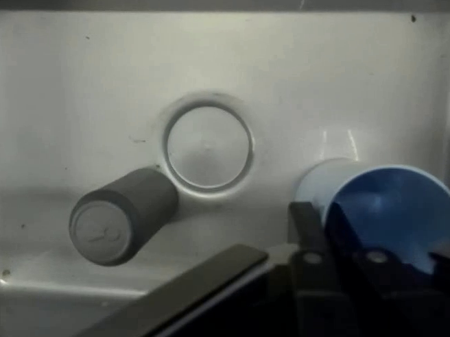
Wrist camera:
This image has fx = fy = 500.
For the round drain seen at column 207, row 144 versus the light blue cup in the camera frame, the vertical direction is up.
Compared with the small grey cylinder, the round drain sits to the right in the photo.
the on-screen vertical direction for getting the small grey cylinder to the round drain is up
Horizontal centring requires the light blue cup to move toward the left.
